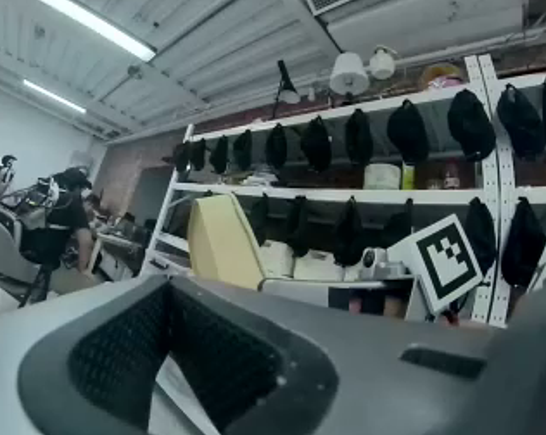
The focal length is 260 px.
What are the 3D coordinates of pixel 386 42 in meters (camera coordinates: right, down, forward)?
(0.877, -1.127, 1.631)

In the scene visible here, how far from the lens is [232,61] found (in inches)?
98.70

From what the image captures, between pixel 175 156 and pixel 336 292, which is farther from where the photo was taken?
pixel 175 156

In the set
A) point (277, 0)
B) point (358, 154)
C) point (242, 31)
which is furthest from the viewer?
point (242, 31)

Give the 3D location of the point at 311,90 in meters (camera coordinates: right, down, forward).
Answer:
(0.312, -0.849, 1.743)

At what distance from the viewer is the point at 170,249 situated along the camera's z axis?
2.132 m

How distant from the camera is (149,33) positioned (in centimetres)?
205.7

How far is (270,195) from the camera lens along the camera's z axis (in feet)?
4.813

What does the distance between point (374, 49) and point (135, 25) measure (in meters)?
2.243

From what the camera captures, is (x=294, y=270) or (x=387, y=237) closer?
(x=387, y=237)

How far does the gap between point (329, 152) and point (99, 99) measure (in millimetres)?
4391

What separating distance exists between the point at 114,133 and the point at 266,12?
13.811ft

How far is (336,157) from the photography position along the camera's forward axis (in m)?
1.780

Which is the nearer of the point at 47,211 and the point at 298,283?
the point at 298,283

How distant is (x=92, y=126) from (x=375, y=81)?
5092 mm

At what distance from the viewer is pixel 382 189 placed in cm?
136.0

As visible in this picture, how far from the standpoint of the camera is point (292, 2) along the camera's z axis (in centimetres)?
149.5

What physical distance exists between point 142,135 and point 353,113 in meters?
4.038

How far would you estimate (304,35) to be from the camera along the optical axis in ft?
6.736

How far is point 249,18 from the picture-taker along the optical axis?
1888mm

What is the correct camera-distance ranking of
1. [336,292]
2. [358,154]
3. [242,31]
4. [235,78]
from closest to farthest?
[336,292]
[358,154]
[242,31]
[235,78]

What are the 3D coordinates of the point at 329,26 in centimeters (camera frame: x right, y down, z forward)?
(48.8, -126.2, 159.2)

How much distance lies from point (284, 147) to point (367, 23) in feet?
3.374
